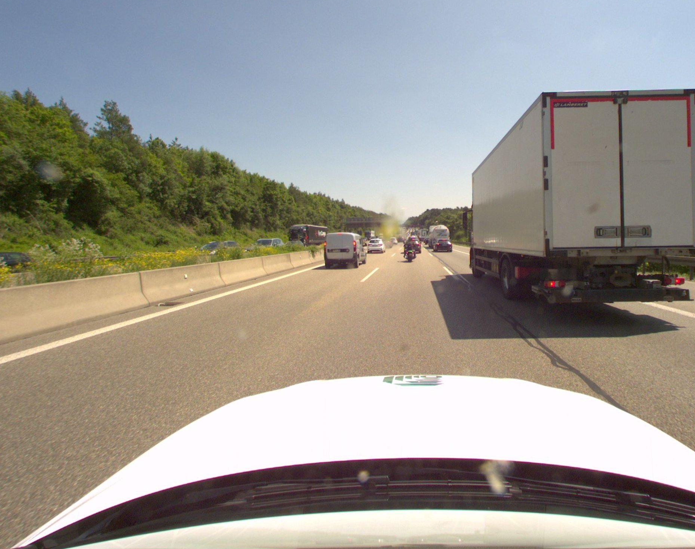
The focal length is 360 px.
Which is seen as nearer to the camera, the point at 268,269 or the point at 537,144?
the point at 537,144

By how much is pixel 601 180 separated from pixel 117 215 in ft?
169

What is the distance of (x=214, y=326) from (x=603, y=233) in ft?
22.4

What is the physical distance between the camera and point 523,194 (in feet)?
21.5

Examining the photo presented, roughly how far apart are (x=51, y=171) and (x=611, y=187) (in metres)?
47.6

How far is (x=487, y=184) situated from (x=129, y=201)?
49.9 meters

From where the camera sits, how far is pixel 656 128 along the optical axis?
15.8ft

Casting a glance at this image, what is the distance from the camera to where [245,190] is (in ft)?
272

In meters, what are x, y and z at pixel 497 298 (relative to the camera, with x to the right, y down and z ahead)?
(3.78, 0.59, 8.67)

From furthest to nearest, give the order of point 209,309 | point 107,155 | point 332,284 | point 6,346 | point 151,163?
point 151,163
point 107,155
point 332,284
point 209,309
point 6,346

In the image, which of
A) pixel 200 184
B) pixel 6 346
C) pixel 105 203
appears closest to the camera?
pixel 6 346

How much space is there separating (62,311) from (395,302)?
20.9ft

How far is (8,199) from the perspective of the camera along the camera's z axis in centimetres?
3860

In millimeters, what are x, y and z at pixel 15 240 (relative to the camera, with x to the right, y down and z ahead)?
(-27188, -3117, 35498)

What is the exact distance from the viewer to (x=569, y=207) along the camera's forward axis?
456 centimetres

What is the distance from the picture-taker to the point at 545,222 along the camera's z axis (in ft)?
18.0

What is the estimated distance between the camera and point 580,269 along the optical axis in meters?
6.03

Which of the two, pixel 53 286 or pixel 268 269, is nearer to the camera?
pixel 53 286

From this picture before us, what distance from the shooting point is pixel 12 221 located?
37.1 m

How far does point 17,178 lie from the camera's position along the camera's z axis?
1467 inches

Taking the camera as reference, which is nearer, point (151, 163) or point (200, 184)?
point (151, 163)

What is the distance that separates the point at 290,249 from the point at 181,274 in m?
12.4

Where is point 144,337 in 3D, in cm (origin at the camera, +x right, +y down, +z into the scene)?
(-310, 93, 646)
